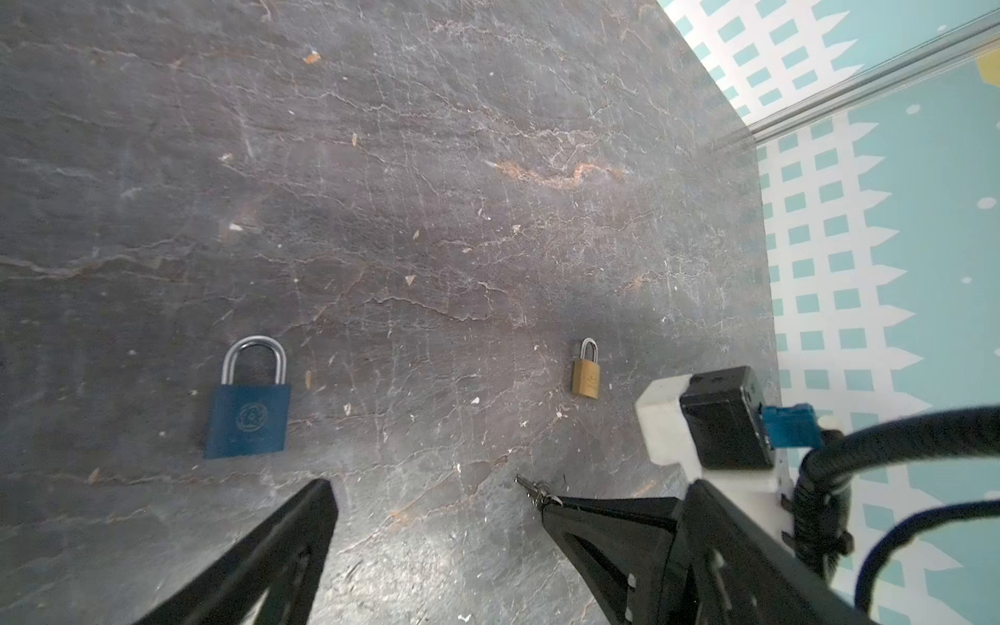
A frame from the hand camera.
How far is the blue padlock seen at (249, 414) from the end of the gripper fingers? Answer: roughly 10.5 centimetres
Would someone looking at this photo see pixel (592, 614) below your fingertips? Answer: yes
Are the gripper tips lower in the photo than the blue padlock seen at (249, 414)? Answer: yes
